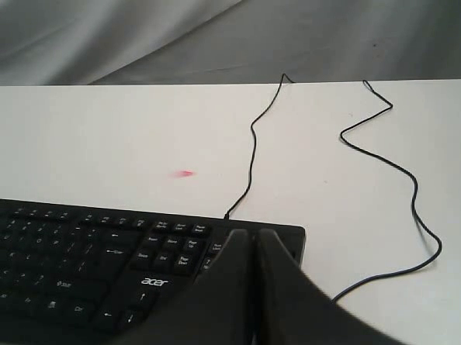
Input: how much further forward from the fingertips to the keyboard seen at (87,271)
Roughly is fine.
Output: 17 centimeters.
Input: Whether the keyboard is to the gripper's right. Answer yes or no.
Output: No.
